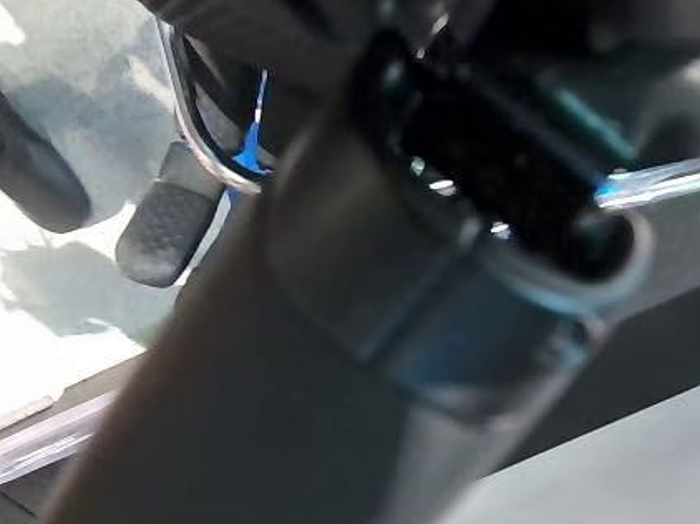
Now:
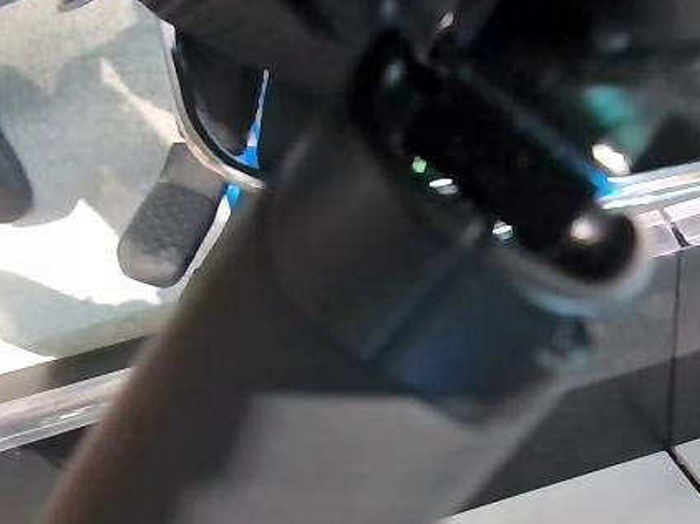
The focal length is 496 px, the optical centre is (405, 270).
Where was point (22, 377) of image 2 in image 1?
[110, 374]
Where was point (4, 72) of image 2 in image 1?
[42, 85]
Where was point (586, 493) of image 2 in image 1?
[670, 417]
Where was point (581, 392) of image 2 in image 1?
[651, 314]
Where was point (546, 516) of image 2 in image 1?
[631, 445]
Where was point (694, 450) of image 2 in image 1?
out of view
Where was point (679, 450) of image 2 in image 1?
out of view
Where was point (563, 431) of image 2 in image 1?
[637, 358]
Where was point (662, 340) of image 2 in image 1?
out of view
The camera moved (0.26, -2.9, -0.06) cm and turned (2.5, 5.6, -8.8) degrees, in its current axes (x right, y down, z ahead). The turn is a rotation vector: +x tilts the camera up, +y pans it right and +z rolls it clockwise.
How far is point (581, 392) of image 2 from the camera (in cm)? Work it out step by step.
Same point in image 1: (651, 314)
Lens distortion: small
Corrected for the turn = (651, 314) rotated by (-2.5, -5.6, 8.8) degrees = (584, 366)
Disparity in y = 366 − 392 = -26 px
Pixels from centre = 366 − 270 = 96 px
Depth = (focal length × move down − pixels from centre × move ahead) ÷ disparity = (496 × (-2.9) − 96 × (-0.06)) ÷ (-26) = (-1438.4 − (-5.76)) ÷ (-26) = -1432.64 ÷ (-26) = 55.1 cm
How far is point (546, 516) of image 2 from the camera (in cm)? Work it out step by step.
Same point in image 1: (631, 445)
Lens distortion: small
Corrected for the turn = (631, 445) rotated by (-2.5, -5.6, 8.8) degrees = (548, 491)
Disparity in y = 491 − 516 = -25 px
Pixels from centre = 491 − 270 = 221 px
Depth = (focal length × move down − pixels from centre × move ahead) ÷ disparity = (496 × (-2.9) − 221 × (-0.06)) ÷ (-25) = (-1438.4 − (-13.26)) ÷ (-25) = -1425.14 ÷ (-25) = 57.0 cm
